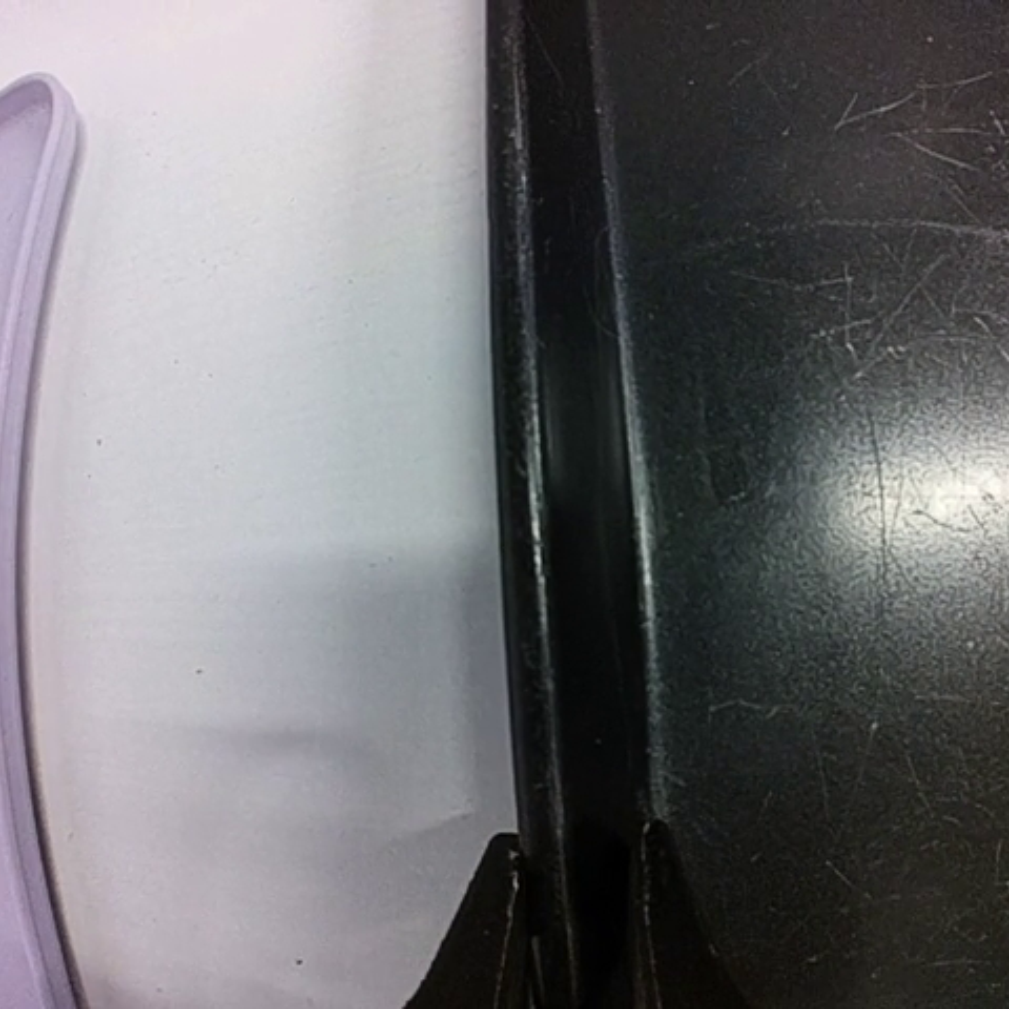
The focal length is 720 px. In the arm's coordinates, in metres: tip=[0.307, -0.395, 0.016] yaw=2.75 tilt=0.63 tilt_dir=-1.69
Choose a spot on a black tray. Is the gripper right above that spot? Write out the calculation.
Black tray: pixel (865, 347)
Spot straight below the gripper: (574, 862)
Offset right in the image ≈ 0.044 m
Offset up in the image ≈ 0.076 m
Image right, in the arm's axes = (cos(yaw), sin(yaw)) = (cos(2.75), sin(2.75)) = (-0.924, 0.382)
Image up, in the arm's axes = (-sin(yaw), cos(yaw)) = (-0.382, -0.924)
Move = offset right · image right + offset up · image up = 0.044 · (-0.924, 0.382) + 0.076 · (-0.382, -0.924) = (-0.070, -0.053) m
New position = tip + move = (0.307, -0.395) + (-0.070, -0.053) = (0.237, -0.448) m
Length of the move = √((-0.070)² + (-0.053)²) = 0.088 m
Lined up (within 0.02 m)? 0.088 ≥ 0.02, so no
